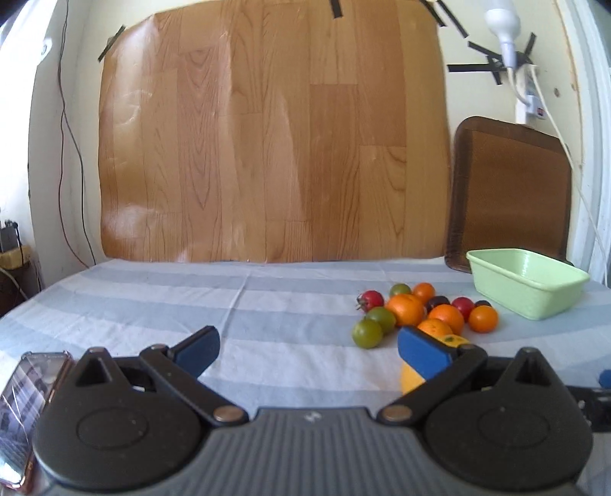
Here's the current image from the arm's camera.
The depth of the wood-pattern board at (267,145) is 0.50 m.
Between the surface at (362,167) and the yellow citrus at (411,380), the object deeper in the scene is the surface at (362,167).
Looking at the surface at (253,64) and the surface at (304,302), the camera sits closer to the surface at (304,302).
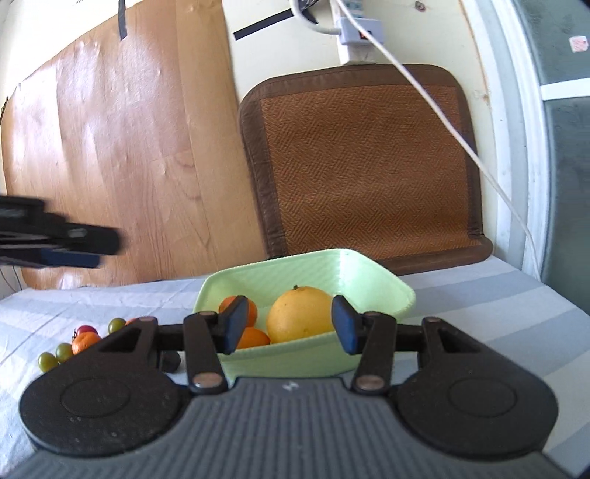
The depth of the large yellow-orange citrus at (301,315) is 0.19 m.
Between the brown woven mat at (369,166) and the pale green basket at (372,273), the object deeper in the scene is the brown woven mat.
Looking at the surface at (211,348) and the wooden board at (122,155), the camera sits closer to the surface at (211,348).
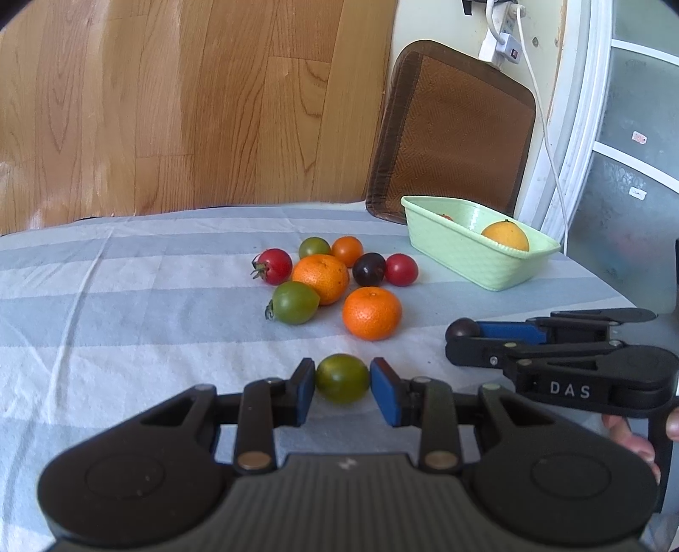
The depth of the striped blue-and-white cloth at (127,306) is 0.19 m.
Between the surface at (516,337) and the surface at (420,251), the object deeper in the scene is the surface at (420,251).
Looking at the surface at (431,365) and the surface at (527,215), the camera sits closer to the surface at (431,365).
